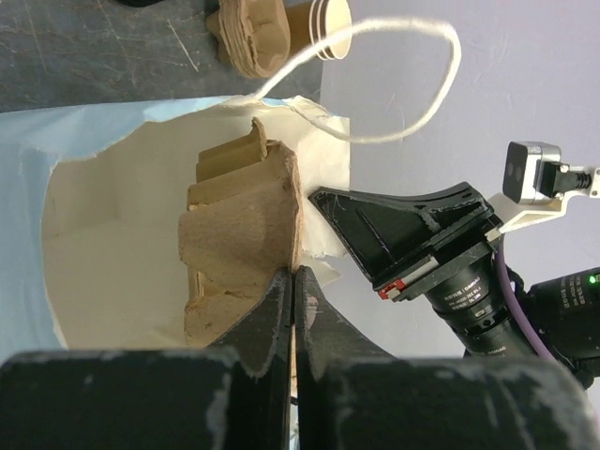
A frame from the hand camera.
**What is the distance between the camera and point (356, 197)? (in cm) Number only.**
30

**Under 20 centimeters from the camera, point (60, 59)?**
Nope.

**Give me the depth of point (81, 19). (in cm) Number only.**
38

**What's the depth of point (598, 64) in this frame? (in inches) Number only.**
25

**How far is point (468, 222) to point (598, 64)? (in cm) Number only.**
55

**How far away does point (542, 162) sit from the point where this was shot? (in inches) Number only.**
11

